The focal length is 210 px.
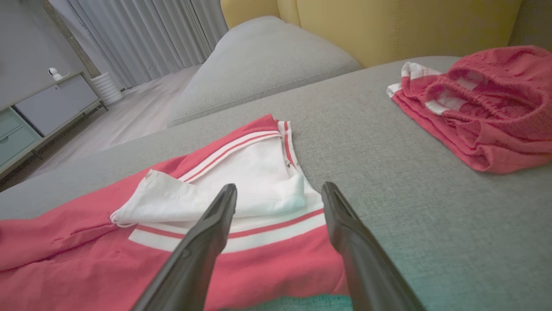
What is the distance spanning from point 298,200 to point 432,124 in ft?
0.477

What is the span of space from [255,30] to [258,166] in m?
1.374

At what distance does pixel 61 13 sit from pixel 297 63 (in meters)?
3.768

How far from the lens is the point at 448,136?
174 mm

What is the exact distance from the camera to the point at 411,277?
11.5 cm

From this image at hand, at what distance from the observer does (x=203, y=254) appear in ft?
0.240

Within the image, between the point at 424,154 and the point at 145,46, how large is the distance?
156.68 inches

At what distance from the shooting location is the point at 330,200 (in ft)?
0.307

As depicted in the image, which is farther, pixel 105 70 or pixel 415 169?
pixel 105 70

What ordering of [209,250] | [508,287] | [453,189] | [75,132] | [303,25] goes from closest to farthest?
[209,250]
[508,287]
[453,189]
[303,25]
[75,132]

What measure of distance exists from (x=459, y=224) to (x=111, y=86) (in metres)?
3.644

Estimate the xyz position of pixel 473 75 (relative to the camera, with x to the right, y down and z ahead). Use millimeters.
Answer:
(177, -88, 184)

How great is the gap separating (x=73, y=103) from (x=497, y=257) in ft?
10.243

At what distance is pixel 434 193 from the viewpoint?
14.6 cm

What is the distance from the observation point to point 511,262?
107 mm

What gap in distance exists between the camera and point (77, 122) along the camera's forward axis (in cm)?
255.8

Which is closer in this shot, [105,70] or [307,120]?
[307,120]

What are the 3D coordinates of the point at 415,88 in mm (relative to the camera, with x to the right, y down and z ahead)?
(152, -93, 230)

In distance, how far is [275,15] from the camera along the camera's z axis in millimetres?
2221

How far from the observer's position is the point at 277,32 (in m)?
0.939

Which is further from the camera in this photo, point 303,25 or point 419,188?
point 303,25

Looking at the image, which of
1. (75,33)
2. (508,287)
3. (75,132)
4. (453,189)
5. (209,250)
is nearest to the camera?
(209,250)

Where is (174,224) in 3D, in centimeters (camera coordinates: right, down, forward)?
(-8.0, 4.0, 16.5)
